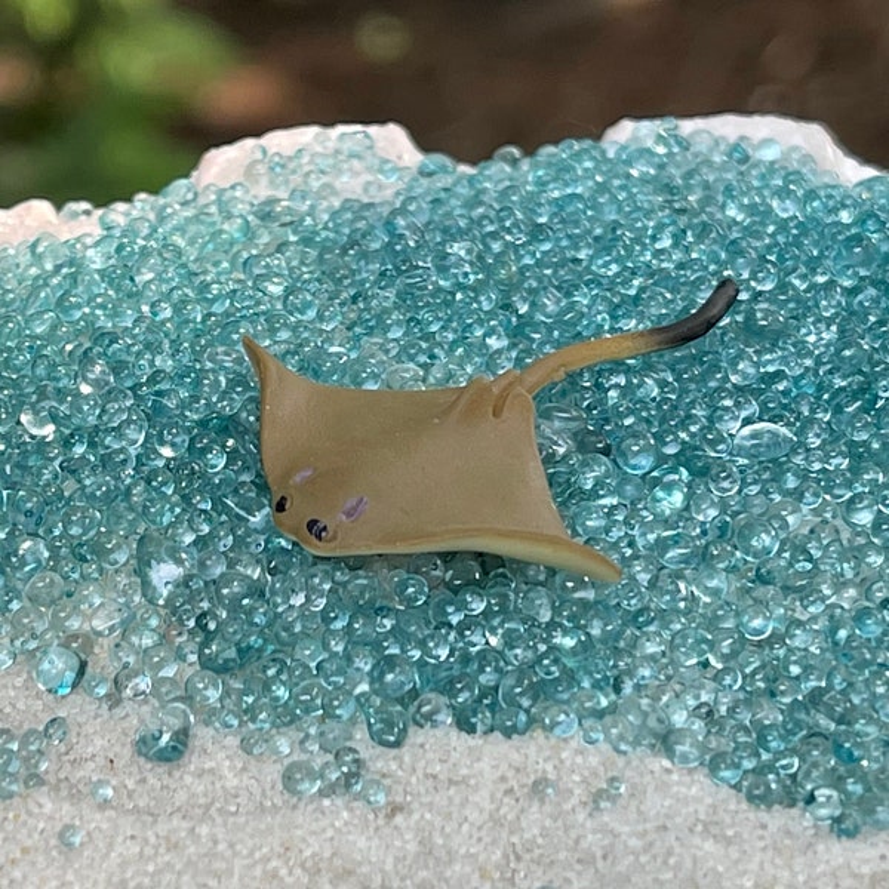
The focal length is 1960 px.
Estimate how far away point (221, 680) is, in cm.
11.3
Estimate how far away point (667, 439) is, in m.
0.122
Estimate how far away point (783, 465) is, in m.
0.121
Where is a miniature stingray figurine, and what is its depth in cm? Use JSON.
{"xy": [434, 458], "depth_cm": 11.4}
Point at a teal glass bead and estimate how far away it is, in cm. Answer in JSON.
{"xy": [165, 734], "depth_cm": 11.2}
